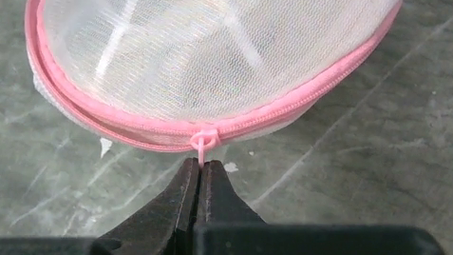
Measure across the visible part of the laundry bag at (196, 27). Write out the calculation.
True size ≈ 14.8 cm
Endpoints: (26, 27), (388, 27)
Apparent size = 388 - 26 = 362 px
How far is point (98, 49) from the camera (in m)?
0.156
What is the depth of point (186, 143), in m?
0.147
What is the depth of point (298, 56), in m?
0.141
